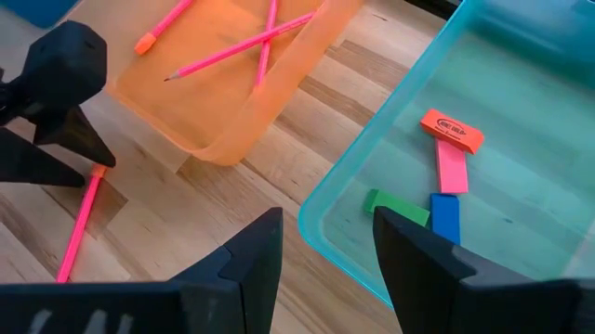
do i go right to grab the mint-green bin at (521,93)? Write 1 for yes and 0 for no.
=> 1
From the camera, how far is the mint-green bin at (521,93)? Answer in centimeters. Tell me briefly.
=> 26.5 centimeters or so.
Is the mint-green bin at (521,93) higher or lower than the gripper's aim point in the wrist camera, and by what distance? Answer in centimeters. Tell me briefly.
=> Estimate: 2.5 centimeters up.
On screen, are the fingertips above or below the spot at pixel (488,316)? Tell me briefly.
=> The fingertips appear above the spot at pixel (488,316) in the image.
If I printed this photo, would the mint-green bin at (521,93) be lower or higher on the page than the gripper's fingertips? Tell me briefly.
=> In the photo, the mint-green bin at (521,93) appears higher than the gripper's fingertips.
